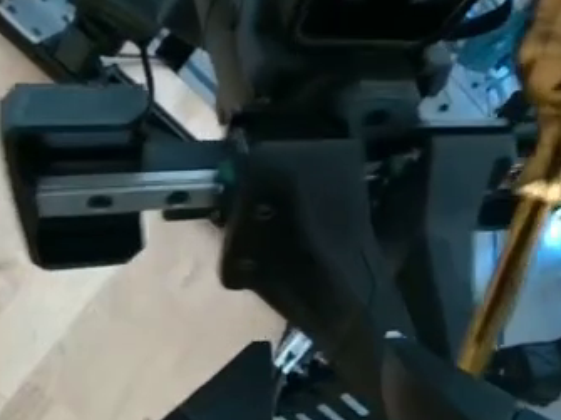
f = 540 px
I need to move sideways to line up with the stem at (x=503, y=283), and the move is 31 millimetres to the right.
